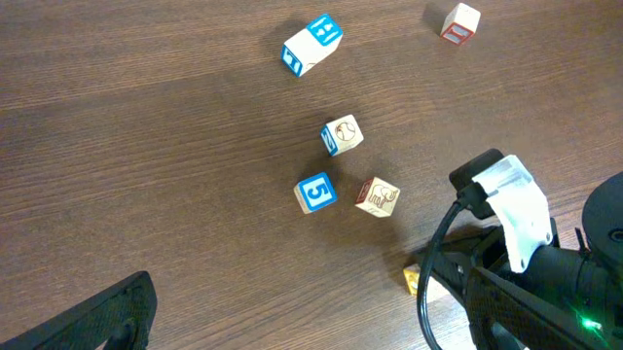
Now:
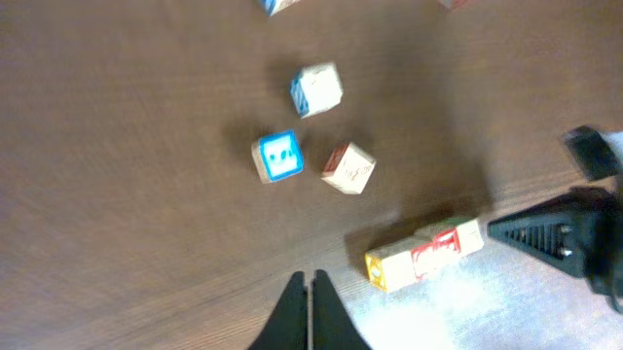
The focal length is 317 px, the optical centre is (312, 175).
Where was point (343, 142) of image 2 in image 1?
[371, 174]
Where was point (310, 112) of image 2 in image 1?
[339, 150]
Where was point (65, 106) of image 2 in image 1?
[153, 168]
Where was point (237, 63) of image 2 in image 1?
[276, 119]
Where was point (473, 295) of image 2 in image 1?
hidden
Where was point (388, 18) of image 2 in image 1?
[401, 62]
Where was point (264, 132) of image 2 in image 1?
[302, 172]
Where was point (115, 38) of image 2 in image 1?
[185, 113]
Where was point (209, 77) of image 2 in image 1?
[255, 132]
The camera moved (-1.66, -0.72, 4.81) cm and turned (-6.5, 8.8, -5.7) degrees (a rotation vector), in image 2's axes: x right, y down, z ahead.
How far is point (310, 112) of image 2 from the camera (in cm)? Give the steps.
Same point in image 1: (339, 150)
Lens distortion: small
With the camera's turn undone = (339, 150) rotated by (6.5, -8.8, 5.7) degrees = (294, 114)
Parallax in x = 294 - 310 = -16 px
Pixels from centre = 294 - 312 = -18 px
Depth = (focal length × move right - pixels from centre × move ahead) / parallax = (317 × (-1.66) - (-18) × 4.81) / (-16) = (-526.22 - (-86.58)) / (-16) = -439.64 / (-16) = 27.5 cm
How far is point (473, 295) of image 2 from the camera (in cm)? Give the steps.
Same point in image 1: hidden, so can't triangulate
Depth ≈ 35.9 cm
